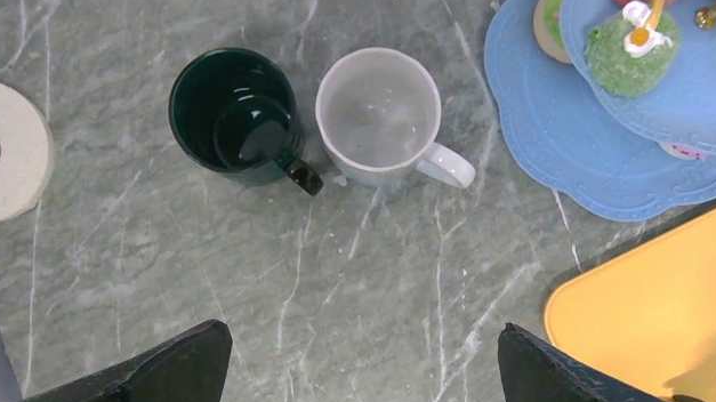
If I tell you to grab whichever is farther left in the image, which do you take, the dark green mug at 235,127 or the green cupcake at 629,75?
the dark green mug
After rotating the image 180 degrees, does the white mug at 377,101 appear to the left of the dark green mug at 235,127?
yes
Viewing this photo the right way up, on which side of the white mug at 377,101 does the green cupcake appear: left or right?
right
